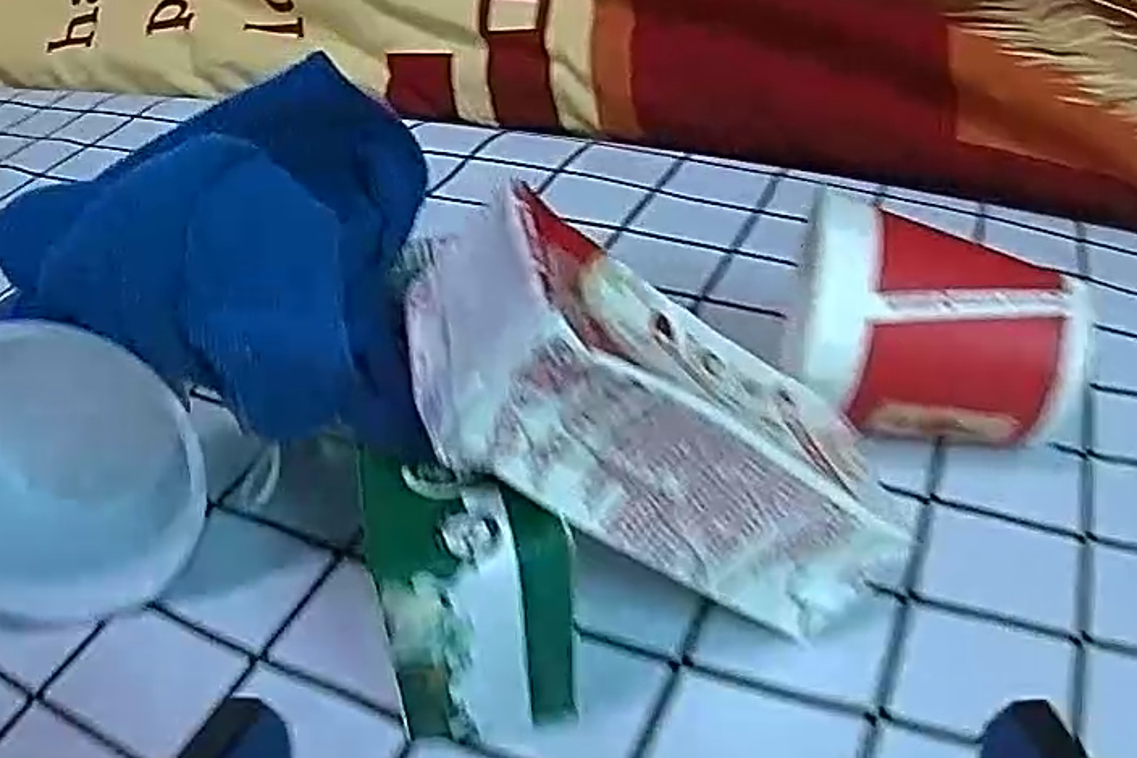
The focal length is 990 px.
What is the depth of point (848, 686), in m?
0.216
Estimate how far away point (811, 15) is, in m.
0.437
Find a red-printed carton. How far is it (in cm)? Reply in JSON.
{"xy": [654, 429], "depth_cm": 17.6}
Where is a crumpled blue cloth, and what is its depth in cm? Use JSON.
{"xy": [251, 267], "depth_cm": 18.8}
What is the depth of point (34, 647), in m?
0.217
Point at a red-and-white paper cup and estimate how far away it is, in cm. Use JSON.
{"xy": [945, 340], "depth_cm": 24.9}
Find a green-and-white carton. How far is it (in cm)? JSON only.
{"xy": [485, 606], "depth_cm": 17.8}
